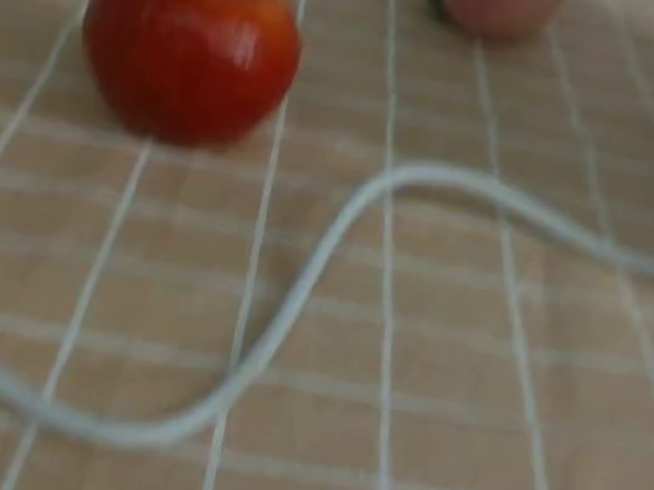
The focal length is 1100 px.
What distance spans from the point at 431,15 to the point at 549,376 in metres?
0.283

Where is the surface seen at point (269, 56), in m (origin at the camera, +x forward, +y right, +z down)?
(0.406, -0.021, -0.069)

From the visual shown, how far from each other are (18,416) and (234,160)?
0.162 metres

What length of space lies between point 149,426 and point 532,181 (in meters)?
0.243

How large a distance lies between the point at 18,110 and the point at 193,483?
0.615ft

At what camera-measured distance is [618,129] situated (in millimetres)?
559

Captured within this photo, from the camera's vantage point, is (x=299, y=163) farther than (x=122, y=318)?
Yes

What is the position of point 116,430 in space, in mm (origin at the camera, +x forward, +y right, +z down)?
(306, -58, 51)

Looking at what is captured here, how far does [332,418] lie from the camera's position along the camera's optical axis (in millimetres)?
335

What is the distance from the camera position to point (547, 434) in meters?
0.357

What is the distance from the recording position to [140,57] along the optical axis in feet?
1.292

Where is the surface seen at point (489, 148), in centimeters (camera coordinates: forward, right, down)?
(50.5, 7.5, -4.5)

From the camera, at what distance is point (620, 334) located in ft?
1.363

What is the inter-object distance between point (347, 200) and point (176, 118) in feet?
0.240

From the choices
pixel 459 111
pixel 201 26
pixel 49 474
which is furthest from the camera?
pixel 459 111

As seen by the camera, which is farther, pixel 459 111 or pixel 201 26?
pixel 459 111

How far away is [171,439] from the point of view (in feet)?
1.013

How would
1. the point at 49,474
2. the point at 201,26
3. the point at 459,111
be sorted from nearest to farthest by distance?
1. the point at 49,474
2. the point at 201,26
3. the point at 459,111

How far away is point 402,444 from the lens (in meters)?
0.334

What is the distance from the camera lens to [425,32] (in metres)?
0.586

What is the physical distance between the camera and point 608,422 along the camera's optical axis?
0.371 m

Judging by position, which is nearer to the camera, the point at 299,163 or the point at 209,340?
the point at 209,340

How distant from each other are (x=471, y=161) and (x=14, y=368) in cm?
24.1
